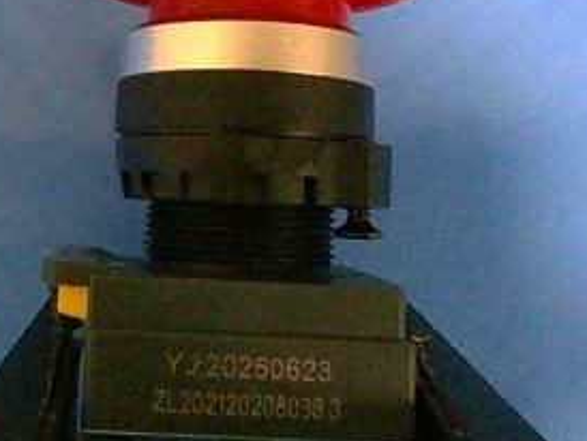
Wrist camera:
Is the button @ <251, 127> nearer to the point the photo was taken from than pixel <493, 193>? Yes
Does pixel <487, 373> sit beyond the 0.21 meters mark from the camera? No
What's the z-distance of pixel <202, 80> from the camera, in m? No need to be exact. 0.08 meters, roughly.
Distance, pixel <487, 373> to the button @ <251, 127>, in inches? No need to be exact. My estimate is 2 inches.
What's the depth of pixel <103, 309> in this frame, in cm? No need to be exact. Looks like 8 centimeters.
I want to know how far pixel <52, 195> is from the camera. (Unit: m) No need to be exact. Looks like 0.11 meters.
